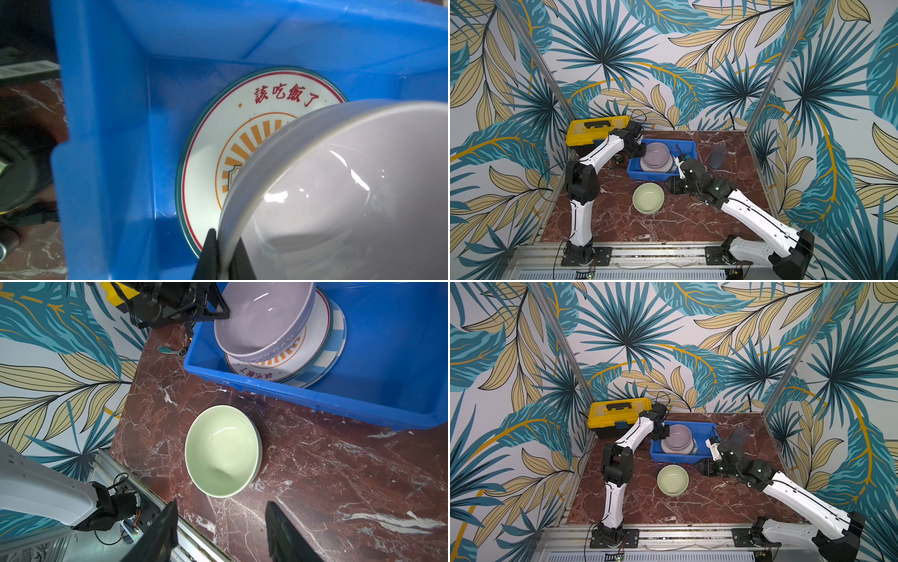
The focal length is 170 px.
Order the spot at pixel x=84, y=139 and the sunburst plate at x=218, y=137 by distance to the camera: which is closest?
(1) the sunburst plate at x=218, y=137
(2) the spot at pixel x=84, y=139
2
I'd like to know the distance between the spot at pixel x=84, y=139 and the spot at pixel x=28, y=117.
(1) 7 cm
(2) 13 cm
2
As seen in the photo, which lies farther from the camera: the spot at pixel x=275, y=23 or the spot at pixel x=336, y=170?
(1) the spot at pixel x=336, y=170
(2) the spot at pixel x=275, y=23
1
The spot at pixel x=194, y=145 or the spot at pixel x=177, y=112, farther from camera?
(1) the spot at pixel x=177, y=112
(2) the spot at pixel x=194, y=145
1
Camera-to-spot at pixel x=410, y=47 range?
(1) 14 cm
(2) 8 cm
1
